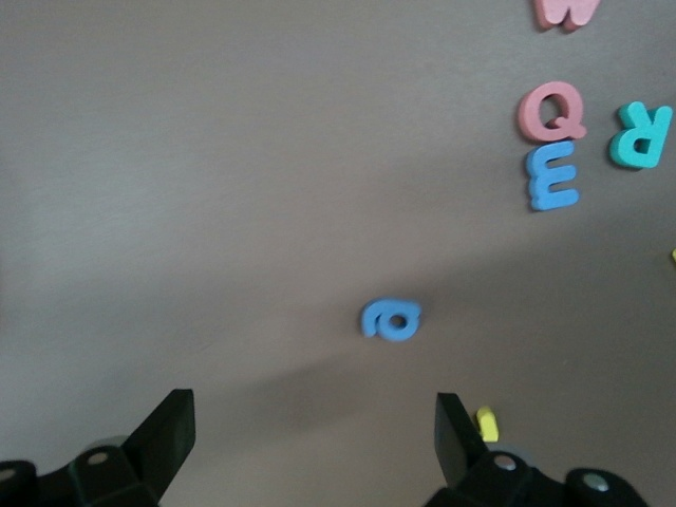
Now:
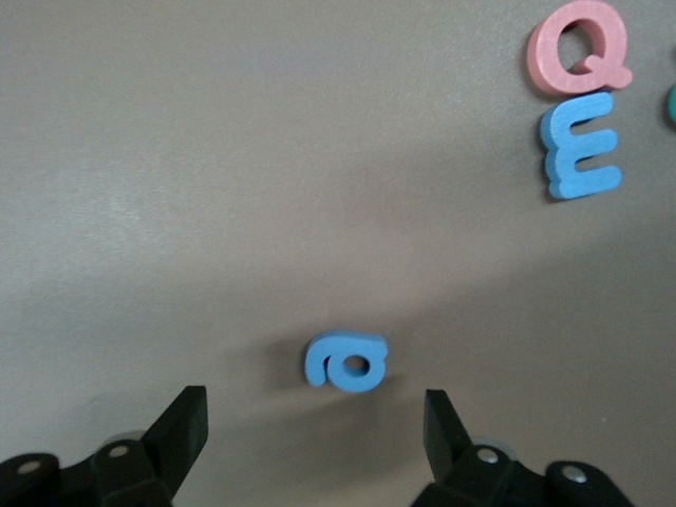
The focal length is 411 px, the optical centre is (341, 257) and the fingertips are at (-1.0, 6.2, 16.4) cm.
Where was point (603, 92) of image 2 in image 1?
[567, 140]
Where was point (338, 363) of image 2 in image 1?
[385, 320]
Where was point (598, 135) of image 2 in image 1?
[563, 169]
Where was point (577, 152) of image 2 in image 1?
[550, 179]
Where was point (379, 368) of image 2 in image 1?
[415, 322]
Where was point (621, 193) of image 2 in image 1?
[579, 207]
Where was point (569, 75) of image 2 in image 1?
[546, 129]
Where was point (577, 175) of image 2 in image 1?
[549, 195]
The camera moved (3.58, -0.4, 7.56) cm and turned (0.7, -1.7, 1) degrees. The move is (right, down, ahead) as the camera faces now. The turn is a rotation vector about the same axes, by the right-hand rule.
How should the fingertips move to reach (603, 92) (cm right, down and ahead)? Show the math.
Match in image 1: (567, 140)
Lens distortion: small
Corrected for the turn = (567, 140) rotated by (-0.7, 1.7, -1) degrees = (580, 139)
Disparity in y = 139 − 92 = 47 px
Pixels from centre = 139 − 257 = -118 px
Depth = (focal length × move down − pixels from centre × move ahead) / disparity = (411 × (-0.4) − (-118) × 7.56) / 47 = (-164.4 − (-892.08)) / 47 = 727.68 / 47 = 15.5 cm
Right of the camera = (x − centre x) × depth / focal length = (603 − 341) × 15.5 / 411 = 9.9 cm
Down from the camera = (y − centre y) × depth / focal length = (92 − 257) × 15.5 / 411 = -6.2 cm
From the fingertips = (right, down, depth) − fingertips = (9.9, -6.2, 15.5) − (-1.0, 6.2, 16.4) = (10.9, -12.4, -0.9) cm
Between the fingers? no
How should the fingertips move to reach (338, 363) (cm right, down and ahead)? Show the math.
Match in image 1: (385, 320)
Lens distortion: small
Corrected for the turn = (385, 320) rotated by (-0.7, 1.7, -1) degrees = (399, 325)
Disparity in x = 399 − 338 = 61 px
Pixels from centre = 399 − 341 = 58 px
Depth = (focal length × move right − pixels from centre × move ahead) / disparity = (411 × 3.58 − 58 × 7.56) / 61 = (1471.38 − 438.48) / 61 = 1032.9 / 61 = 16.9 cm
Right of the camera = (x − centre x) × depth / focal length = (338 − 341) × 16.9 / 411 = -0.1 cm
Down from the camera = (y − centre y) × depth / focal length = (363 − 257) × 16.9 / 411 = 4.4 cm
From the fingertips = (right, down, depth) − fingertips = (-0.1, 4.4, 16.9) − (-1.0, 6.2, 16.4) = (0.9, -1.8, 0.5) cm
Between the fingers? no
